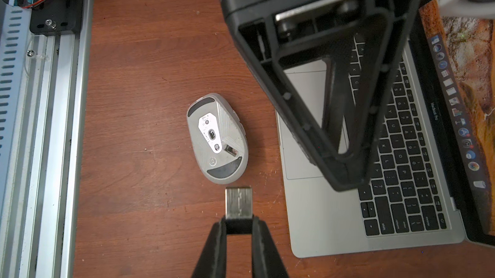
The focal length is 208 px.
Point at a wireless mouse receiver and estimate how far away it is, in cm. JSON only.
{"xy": [239, 207], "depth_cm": 9.6}
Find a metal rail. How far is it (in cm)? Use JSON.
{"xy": [34, 127], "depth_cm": 28.8}
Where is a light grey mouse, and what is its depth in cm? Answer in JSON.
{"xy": [217, 138], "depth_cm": 24.6}
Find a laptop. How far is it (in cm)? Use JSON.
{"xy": [316, 223], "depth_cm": 25.9}
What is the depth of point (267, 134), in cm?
28.6
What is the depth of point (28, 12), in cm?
32.1
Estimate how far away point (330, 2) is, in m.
0.074
